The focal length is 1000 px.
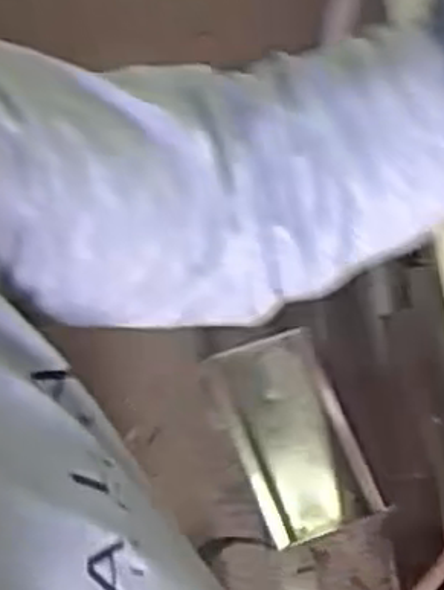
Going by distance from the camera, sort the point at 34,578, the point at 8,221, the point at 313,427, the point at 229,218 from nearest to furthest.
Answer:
the point at 34,578 → the point at 8,221 → the point at 229,218 → the point at 313,427

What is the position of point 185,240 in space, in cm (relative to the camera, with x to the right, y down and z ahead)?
(-1.4, -2.1, 40.7)

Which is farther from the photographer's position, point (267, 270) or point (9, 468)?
point (267, 270)

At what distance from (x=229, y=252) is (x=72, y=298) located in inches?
2.75

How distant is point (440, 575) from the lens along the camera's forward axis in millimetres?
1239

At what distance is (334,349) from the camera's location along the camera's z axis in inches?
61.16

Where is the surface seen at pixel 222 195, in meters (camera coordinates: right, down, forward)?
(0.000, -0.040, 0.423)

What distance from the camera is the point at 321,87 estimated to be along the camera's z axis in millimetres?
426

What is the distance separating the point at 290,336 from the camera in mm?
1473

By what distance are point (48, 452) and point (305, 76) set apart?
0.20 meters

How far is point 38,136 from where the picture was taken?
1.197 feet

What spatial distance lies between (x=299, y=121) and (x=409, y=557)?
1.26m

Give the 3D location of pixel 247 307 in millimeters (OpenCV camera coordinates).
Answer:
(12, 6, 470)

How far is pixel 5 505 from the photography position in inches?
11.91

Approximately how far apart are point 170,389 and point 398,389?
34.7 centimetres

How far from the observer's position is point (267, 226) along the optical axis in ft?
1.44

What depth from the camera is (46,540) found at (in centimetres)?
31.3

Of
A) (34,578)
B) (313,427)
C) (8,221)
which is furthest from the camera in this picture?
(313,427)

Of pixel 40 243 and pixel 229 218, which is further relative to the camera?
pixel 229 218

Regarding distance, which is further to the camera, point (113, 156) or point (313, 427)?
point (313, 427)

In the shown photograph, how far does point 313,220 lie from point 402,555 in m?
1.23

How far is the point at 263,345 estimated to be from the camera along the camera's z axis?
4.805 ft

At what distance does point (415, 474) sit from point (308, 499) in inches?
8.27
